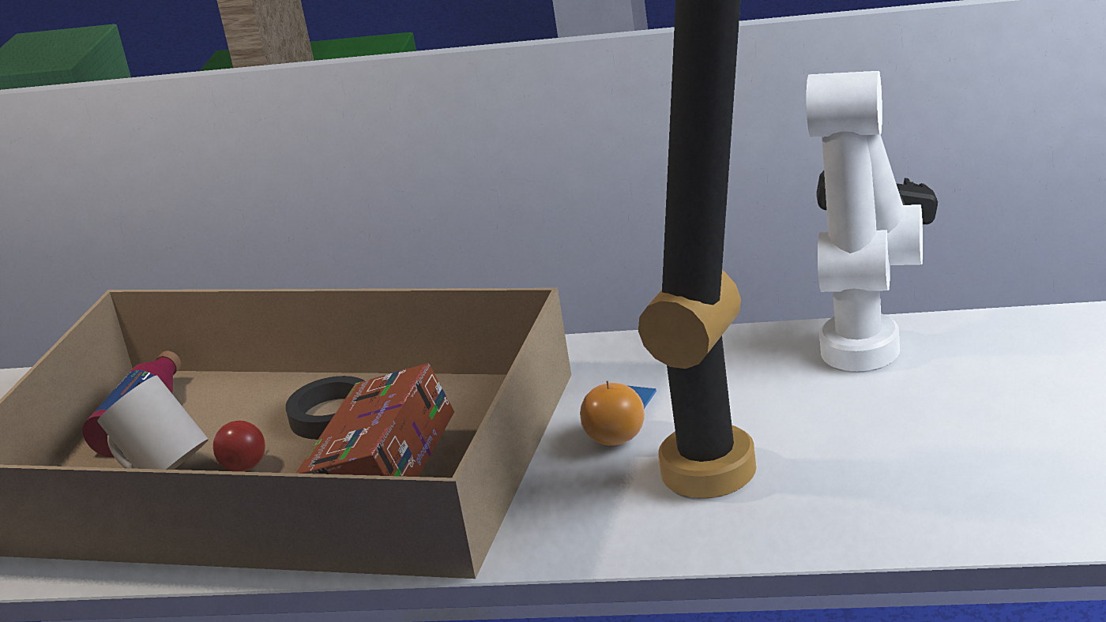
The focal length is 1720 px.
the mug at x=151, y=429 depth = 6.4 feet
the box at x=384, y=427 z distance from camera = 6.1 feet
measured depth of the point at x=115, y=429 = 6.4 feet
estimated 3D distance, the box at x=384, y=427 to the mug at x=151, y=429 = 0.9 feet
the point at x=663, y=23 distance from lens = 17.4 feet
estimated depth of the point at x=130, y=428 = 6.4 feet
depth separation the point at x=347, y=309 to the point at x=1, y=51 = 7.6 feet
